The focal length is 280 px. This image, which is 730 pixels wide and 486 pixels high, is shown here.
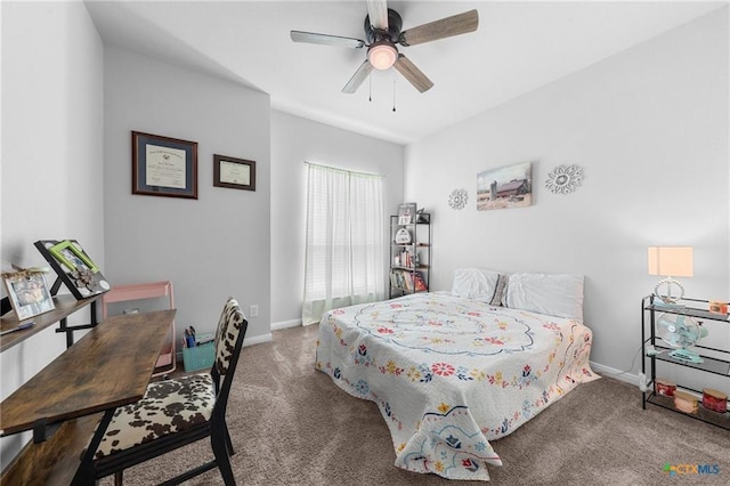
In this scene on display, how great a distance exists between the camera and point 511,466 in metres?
1.45

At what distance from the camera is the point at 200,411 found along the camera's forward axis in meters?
1.19

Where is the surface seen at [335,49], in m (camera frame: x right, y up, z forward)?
(-0.24, 1.61, 2.30)

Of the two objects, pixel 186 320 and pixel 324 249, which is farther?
pixel 324 249

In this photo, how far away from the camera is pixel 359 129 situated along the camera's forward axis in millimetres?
4035

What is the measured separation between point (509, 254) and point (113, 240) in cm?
390

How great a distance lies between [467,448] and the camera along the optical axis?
1376 mm

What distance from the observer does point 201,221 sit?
2.73 m

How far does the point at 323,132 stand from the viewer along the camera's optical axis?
387cm

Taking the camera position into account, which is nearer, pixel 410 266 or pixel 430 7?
pixel 430 7

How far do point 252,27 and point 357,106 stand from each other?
145 cm

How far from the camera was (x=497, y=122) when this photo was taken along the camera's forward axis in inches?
129

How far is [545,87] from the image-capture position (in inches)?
112

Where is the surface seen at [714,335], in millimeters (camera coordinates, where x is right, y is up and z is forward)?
(2487, -661, 1967)

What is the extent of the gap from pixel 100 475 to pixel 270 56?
9.32 feet

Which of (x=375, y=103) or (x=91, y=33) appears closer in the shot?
(x=91, y=33)

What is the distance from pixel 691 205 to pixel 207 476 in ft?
11.7

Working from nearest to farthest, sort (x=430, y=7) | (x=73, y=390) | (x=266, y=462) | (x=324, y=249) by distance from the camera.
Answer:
1. (x=73, y=390)
2. (x=266, y=462)
3. (x=430, y=7)
4. (x=324, y=249)

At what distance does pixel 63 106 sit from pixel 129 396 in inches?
67.5

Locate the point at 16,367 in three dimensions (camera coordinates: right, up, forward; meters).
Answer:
(-1.35, -0.48, 1.07)

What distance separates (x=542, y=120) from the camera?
288 cm

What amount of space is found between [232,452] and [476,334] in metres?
1.72

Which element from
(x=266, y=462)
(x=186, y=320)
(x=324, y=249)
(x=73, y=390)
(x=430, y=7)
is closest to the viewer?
(x=73, y=390)
